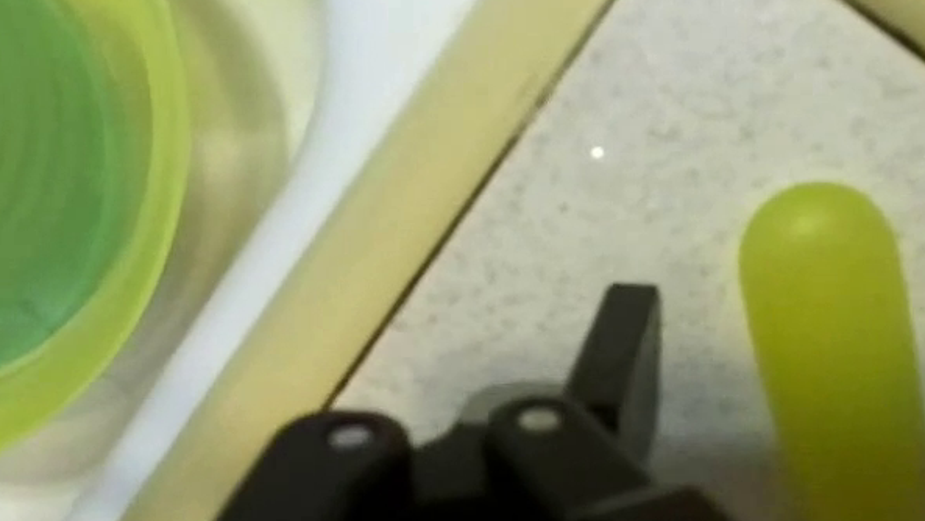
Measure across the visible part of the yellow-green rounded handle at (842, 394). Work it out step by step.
Real size ~ 2.1 cm
Opposite edges: (771, 407), (918, 381)
Size in pixels = sqrt((918 - 771)**2 + (407 - 381)**2) = 149 px
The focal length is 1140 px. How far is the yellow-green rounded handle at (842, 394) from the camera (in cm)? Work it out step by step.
Distance = focal length * real size / size in pixels = 1140 * 2.1 / 149 = 16.1 cm
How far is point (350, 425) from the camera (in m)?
0.117
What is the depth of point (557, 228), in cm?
16.4
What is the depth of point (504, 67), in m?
0.165
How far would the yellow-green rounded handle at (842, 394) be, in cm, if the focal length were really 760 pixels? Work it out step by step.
Distance = focal length * real size / size in pixels = 760 * 2.1 / 149 = 10.7 cm
